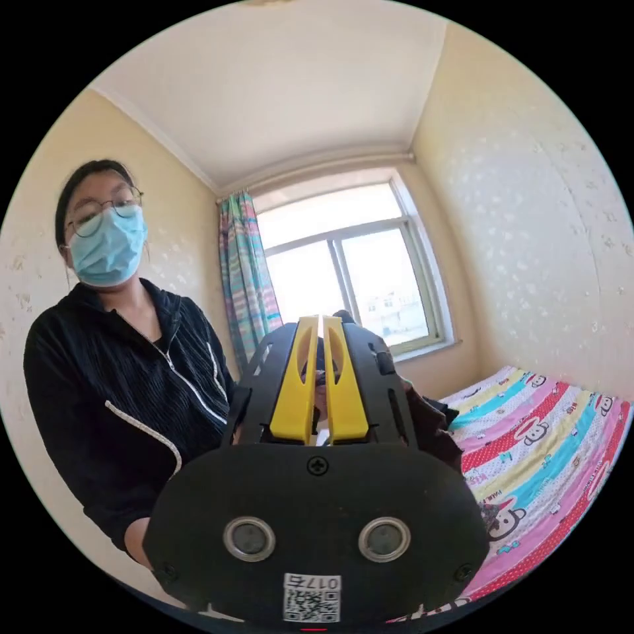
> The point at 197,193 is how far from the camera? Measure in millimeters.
1178
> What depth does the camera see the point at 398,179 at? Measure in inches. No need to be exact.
56
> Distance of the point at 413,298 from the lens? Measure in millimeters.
1592
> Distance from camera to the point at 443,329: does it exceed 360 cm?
No
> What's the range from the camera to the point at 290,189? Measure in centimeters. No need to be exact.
152
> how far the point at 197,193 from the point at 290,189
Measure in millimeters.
885
